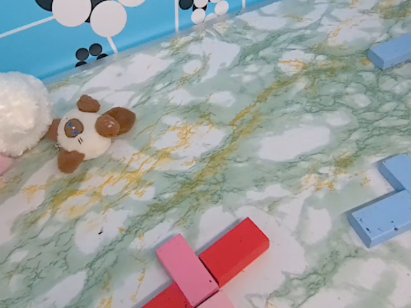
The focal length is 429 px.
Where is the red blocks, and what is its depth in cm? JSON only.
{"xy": [234, 252], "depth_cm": 39.6}
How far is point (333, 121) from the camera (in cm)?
49.9
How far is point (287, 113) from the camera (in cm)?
51.8
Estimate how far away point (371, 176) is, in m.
0.44
